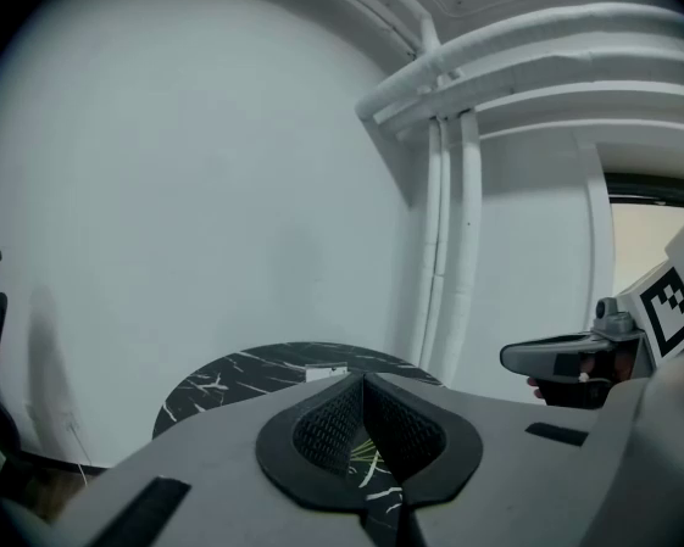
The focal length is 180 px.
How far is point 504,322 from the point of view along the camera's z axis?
672 mm

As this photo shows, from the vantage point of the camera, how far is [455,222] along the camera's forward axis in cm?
75.6

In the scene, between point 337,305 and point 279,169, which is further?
point 337,305

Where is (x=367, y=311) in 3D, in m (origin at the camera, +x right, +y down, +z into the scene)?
(0.146, 0.217, 1.030)

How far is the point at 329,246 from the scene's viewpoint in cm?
87.5

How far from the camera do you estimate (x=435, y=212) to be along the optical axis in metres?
0.817

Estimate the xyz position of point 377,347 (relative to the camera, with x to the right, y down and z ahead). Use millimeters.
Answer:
(220, 471, 1094)

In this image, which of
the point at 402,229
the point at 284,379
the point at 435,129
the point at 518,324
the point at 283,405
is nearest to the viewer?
the point at 283,405

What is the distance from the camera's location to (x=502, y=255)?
704 mm

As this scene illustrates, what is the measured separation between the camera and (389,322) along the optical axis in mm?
1142

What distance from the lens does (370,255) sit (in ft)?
3.337

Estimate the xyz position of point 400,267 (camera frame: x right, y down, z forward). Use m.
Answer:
(0.382, -0.042, 1.167)

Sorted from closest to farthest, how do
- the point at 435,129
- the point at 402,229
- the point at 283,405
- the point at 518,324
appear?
the point at 283,405 < the point at 518,324 < the point at 435,129 < the point at 402,229

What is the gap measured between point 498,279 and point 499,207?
0.368m

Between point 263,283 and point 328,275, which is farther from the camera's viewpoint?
point 328,275

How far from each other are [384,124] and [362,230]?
0.722m

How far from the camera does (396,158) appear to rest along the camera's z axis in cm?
110.1

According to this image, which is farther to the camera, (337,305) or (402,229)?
(402,229)

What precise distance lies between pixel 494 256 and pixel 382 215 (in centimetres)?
65.1

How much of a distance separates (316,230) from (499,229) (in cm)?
89.4

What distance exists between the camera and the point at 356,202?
37.20 inches

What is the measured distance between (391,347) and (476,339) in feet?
1.832

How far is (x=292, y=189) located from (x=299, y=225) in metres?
0.163
